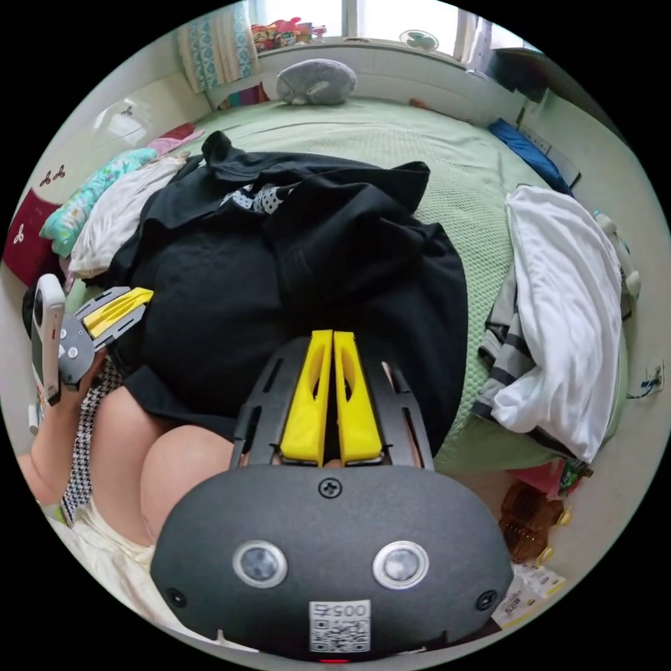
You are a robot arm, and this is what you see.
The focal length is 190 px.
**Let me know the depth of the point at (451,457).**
~0.155 meters

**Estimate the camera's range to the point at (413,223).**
~0.177 meters

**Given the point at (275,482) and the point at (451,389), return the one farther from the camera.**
the point at (451,389)

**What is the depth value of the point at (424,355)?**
~0.149 meters

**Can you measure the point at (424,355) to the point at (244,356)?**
~0.155 meters

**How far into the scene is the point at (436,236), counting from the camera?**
~0.176 meters

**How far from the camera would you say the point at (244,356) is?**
~0.164 meters

